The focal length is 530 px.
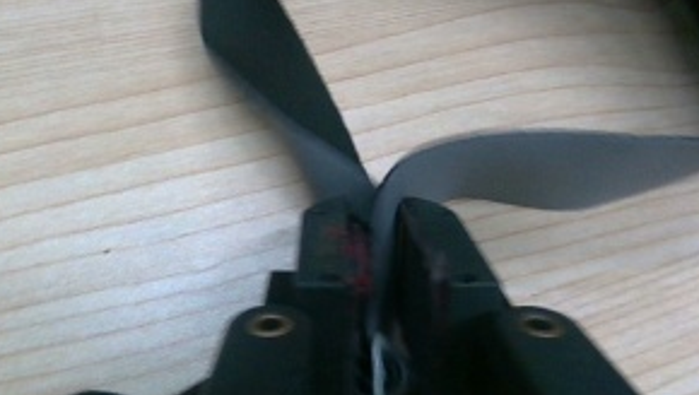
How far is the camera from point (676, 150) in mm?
106

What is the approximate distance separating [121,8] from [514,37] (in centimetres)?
11.8

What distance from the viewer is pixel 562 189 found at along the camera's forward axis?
0.122m

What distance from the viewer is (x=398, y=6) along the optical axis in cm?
16.2

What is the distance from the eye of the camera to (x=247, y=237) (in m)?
0.120

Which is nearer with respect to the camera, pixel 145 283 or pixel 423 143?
pixel 145 283

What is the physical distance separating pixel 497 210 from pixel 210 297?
0.064m

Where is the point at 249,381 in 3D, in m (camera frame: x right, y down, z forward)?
(-0.012, 0.022, 0.060)

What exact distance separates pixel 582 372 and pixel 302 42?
113 millimetres

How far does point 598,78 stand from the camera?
0.147 metres

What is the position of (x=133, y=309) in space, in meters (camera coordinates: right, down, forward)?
(-0.047, 0.024, 0.110)

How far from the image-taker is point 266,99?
135mm

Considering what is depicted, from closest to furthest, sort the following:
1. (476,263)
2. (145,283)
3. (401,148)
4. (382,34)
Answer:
(476,263)
(145,283)
(401,148)
(382,34)

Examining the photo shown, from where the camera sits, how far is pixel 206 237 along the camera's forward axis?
0.393ft

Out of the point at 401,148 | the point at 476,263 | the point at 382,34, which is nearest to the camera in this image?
the point at 476,263

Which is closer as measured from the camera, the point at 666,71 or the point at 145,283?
the point at 145,283

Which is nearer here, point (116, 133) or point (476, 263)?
point (476, 263)

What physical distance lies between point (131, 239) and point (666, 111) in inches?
5.46

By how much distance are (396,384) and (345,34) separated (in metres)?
0.106

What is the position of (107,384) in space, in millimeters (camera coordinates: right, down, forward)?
(-49, 38, 102)

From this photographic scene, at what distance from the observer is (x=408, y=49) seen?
0.152 metres

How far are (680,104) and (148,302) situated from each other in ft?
0.467

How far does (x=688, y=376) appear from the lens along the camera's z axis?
0.343 feet
